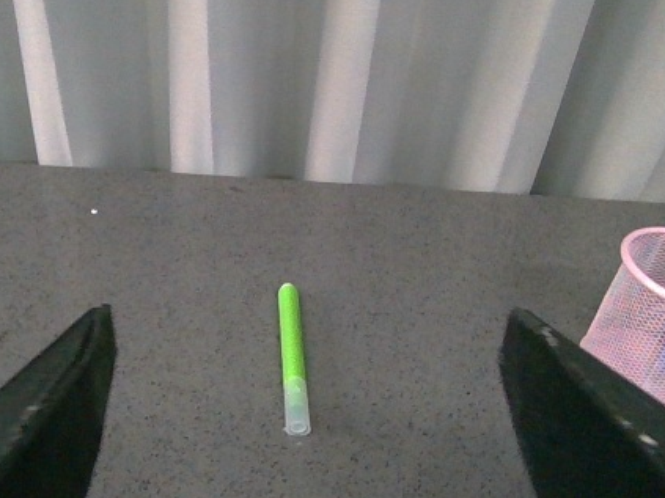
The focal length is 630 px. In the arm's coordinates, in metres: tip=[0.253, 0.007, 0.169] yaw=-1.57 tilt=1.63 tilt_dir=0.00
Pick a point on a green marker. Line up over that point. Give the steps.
Green marker: pixel (293, 349)
Going straight down, the gripper lands: below the picture
Offset right in the picture ≈ 0.032 m
Offset up in the picture ≈ 0.272 m
Picture right, in the arm's axes = (cos(yaw), sin(yaw)) = (cos(-1.57), sin(-1.57)) = (0.001, -1.000)
Picture up, in the arm's axes = (-sin(yaw), cos(yaw)) = (1.000, 0.001)
Move = offset right × picture right + offset up × picture up = 0.032 × (0.001, -1.000) + 0.272 × (1.000, 0.001) = (0.272, -0.032) m
Goal = tip + move = (0.253, 0.007) + (0.272, -0.032) = (0.525, -0.025) m
Length of the move = √(0.272² + (-0.032)²) = 0.274 m
Lined up to begin with (within 0.02 m)? 0.274 ≥ 0.02, so no
